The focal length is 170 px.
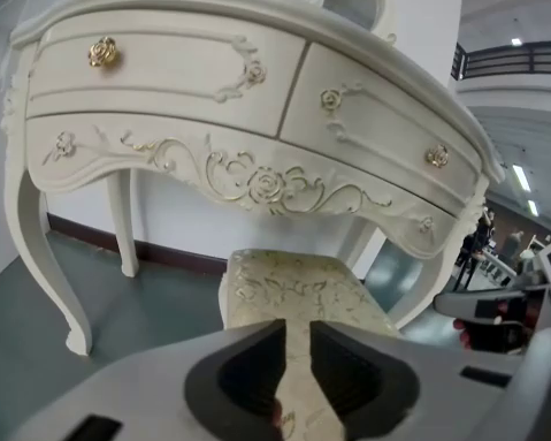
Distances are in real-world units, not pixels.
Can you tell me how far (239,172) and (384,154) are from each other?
0.589 feet

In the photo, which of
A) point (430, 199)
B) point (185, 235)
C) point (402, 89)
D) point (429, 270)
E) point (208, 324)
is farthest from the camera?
point (185, 235)

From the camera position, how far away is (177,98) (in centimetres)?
15.1

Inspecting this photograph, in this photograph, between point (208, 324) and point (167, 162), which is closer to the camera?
point (167, 162)

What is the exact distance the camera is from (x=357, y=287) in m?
0.271

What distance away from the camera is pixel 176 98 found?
151mm

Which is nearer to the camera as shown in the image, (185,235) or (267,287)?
(267,287)

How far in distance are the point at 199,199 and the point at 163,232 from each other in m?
0.246

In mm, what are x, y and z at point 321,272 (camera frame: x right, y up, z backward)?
(80, -91, -288)

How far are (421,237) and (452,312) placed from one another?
0.500 ft

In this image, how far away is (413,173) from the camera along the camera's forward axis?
195mm

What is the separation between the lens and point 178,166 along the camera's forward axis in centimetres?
17.6

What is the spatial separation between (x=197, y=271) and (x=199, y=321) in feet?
0.947

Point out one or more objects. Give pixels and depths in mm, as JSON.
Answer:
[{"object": "cushion", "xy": [293, 279], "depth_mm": 258}]

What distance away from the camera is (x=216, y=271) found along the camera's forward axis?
836mm

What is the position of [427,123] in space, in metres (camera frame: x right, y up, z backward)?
(0.197, 0.137, -0.165)

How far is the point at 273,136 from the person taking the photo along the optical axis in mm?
179

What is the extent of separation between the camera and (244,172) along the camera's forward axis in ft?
0.612
